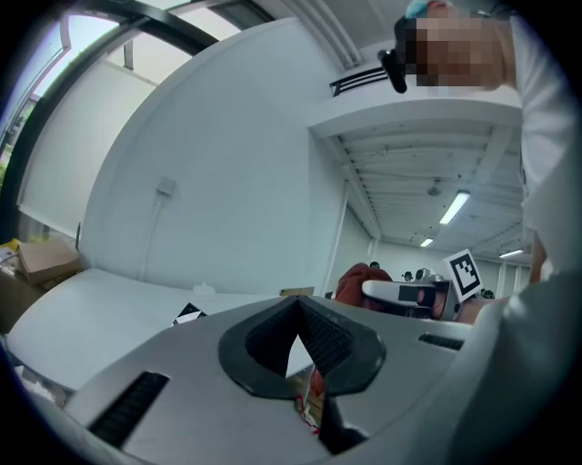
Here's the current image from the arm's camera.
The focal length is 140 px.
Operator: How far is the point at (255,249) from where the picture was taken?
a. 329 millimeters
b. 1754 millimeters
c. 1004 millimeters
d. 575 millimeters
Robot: c.
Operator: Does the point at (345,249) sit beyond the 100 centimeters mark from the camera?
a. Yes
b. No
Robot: a.
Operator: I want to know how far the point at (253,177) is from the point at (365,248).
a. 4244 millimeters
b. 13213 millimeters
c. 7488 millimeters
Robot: a.
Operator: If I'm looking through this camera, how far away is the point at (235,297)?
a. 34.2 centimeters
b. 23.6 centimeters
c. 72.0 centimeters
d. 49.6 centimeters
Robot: c.
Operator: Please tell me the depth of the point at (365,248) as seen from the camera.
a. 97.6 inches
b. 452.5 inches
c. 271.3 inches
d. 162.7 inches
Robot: d.
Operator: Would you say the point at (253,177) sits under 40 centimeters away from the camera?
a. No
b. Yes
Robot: a.
